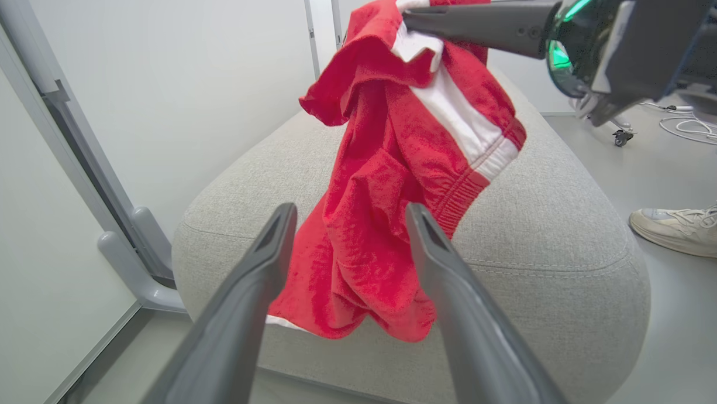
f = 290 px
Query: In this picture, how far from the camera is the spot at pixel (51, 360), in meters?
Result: 0.435 m
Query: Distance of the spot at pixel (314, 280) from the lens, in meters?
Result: 0.227 m
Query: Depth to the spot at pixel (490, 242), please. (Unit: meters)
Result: 0.258 m
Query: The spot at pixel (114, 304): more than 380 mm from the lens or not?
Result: Yes
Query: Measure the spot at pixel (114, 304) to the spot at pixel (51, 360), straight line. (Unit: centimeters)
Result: 12.3 cm
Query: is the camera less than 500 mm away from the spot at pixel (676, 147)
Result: No
